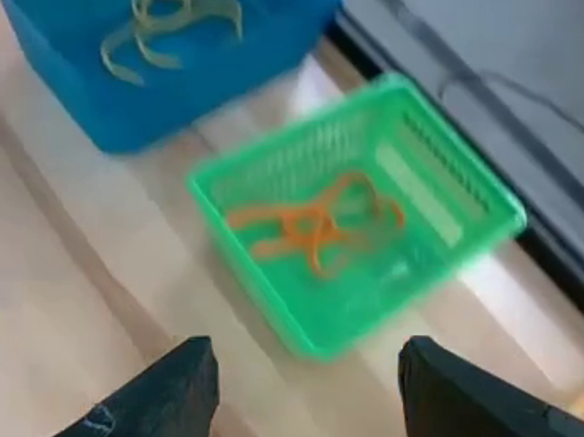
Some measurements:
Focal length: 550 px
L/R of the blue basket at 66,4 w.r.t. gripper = left
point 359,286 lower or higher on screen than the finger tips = higher
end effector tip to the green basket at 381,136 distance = 26.4 cm
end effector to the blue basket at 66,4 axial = 29.6 cm
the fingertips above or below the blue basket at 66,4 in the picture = below
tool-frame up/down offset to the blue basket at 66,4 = up: 9.1 cm
